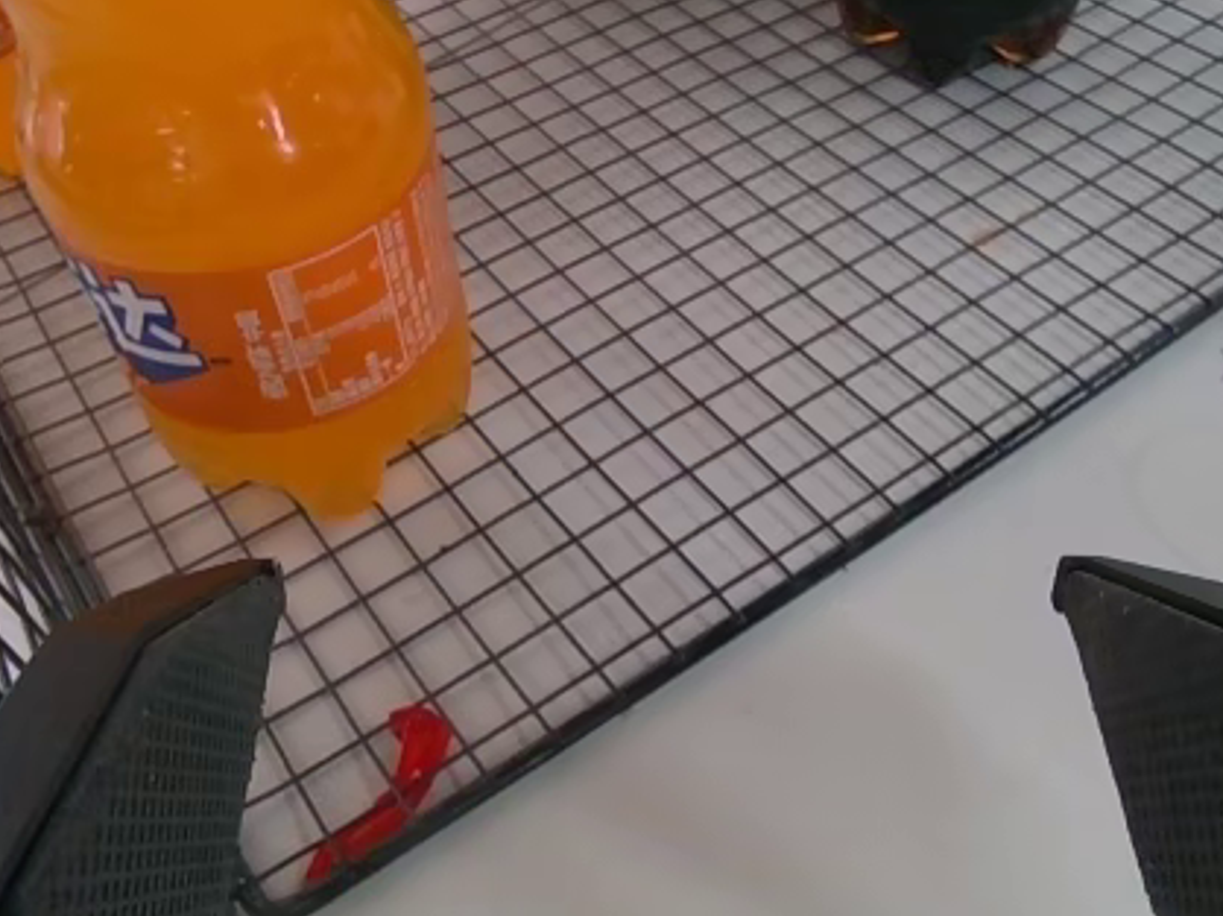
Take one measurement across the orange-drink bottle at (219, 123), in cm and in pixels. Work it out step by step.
True span: about 6.1 cm
Opposite edges: (21, 169), (426, 76)
Span in pixels = sqrt((426 - 21)^2 + (169 - 76)^2) = 416 px
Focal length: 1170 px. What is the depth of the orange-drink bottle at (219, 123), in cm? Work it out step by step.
Depth = focal length * true span / span in pixels = 1170 * 6.1 / 416 = 17.2 cm
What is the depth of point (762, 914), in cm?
16.8
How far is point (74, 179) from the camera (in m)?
0.164
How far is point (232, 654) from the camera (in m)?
0.094
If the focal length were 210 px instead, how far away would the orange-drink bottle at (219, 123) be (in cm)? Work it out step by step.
Depth = focal length * true span / span in pixels = 210 * 6.1 / 416 = 3.1 cm
